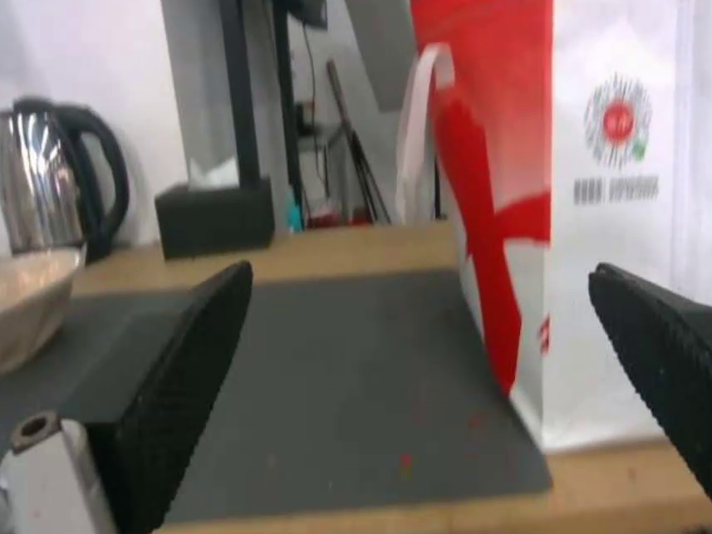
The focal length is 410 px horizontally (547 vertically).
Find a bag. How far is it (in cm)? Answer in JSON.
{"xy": [544, 76], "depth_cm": 27.5}
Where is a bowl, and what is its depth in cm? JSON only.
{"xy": [18, 331], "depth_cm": 45.3}
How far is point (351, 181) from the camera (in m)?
3.20
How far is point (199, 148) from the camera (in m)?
0.91
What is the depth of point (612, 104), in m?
0.27
